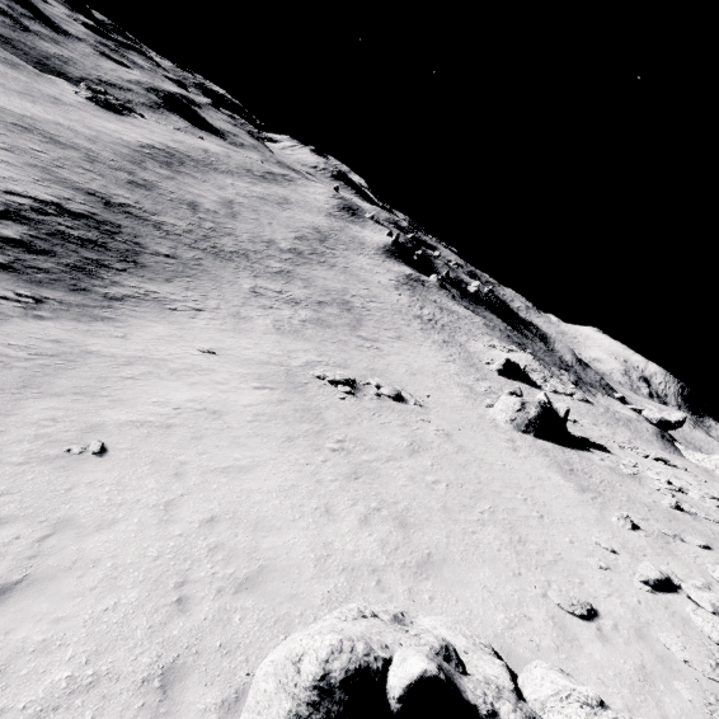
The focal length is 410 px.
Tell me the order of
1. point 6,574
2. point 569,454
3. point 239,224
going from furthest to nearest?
1. point 239,224
2. point 569,454
3. point 6,574

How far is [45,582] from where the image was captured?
7.04 meters

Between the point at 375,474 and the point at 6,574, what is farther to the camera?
the point at 375,474

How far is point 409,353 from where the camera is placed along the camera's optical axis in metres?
42.2

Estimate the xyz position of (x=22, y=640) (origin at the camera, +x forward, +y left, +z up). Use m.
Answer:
(6.07, 5.18, -4.32)

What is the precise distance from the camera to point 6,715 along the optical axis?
519cm

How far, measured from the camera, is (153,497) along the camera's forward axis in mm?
9948

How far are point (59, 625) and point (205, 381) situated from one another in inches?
482

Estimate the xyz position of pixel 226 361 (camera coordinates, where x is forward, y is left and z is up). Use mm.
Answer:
(21575, 7114, -112)

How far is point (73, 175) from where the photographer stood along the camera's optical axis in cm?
3885

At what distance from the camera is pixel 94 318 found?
20.0m

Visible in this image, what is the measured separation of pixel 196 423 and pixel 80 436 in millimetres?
3585

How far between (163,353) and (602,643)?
1936 centimetres

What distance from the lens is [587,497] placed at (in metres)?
17.9

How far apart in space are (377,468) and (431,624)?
23.2 feet

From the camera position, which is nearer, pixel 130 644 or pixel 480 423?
pixel 130 644

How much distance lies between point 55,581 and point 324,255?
65496mm

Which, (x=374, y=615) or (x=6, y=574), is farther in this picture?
(x=6, y=574)

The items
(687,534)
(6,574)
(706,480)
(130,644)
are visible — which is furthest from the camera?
(706,480)

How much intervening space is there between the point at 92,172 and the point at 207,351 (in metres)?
36.6

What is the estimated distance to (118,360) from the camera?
16963 mm

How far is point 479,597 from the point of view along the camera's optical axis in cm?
970

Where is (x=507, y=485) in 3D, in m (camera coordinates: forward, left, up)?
(16.77, -6.05, -5.19)
